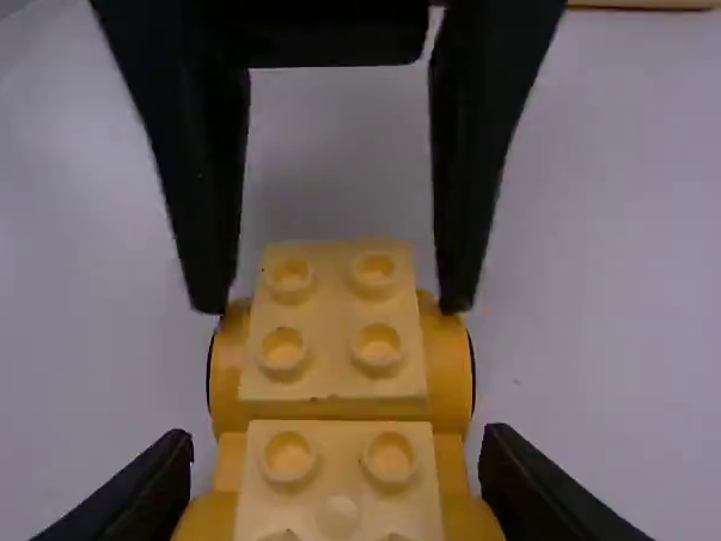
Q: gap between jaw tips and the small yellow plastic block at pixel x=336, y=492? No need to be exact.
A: 2 centimetres
